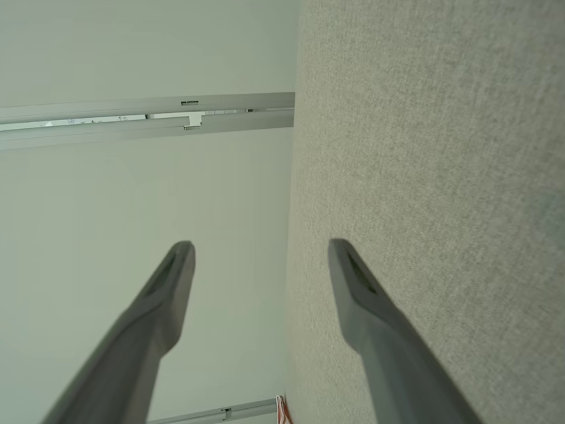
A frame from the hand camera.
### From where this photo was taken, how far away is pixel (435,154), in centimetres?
Looks like 16.0 cm.

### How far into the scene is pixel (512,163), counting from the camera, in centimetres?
Pixel (512,163) sits about 12.4 cm away.

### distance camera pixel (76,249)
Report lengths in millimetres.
Looks like 727 mm.

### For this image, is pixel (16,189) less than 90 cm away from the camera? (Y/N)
Y.

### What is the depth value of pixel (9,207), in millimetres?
The camera is 649 mm from pixel (9,207).

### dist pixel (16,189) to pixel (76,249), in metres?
Just about 0.176 m.

